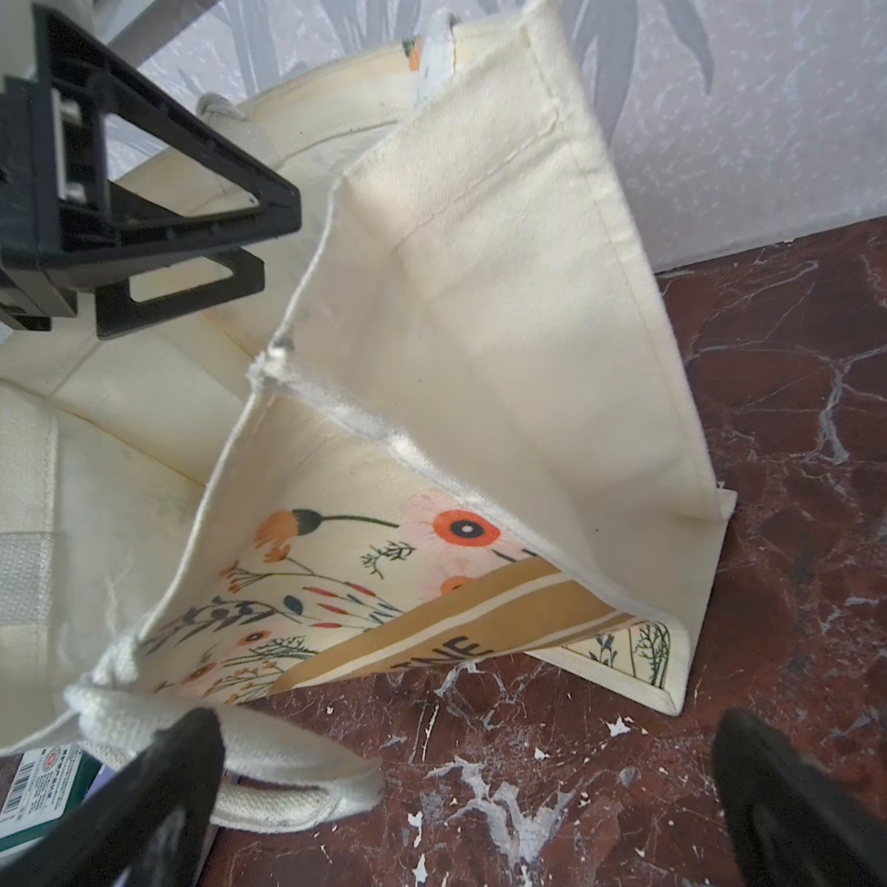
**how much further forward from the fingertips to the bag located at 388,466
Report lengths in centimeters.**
~6.8 cm

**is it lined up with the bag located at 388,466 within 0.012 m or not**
No

